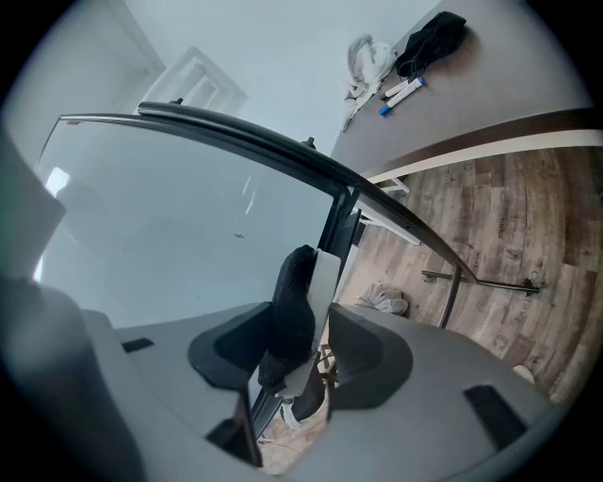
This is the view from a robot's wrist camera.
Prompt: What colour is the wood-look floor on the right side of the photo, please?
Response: Brown

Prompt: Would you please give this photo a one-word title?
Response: Workspace

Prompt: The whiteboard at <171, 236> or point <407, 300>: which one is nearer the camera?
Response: the whiteboard at <171, 236>

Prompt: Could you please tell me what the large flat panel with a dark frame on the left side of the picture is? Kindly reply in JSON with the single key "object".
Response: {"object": "whiteboard"}

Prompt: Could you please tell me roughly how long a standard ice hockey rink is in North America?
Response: About 200 feet (61 metres)

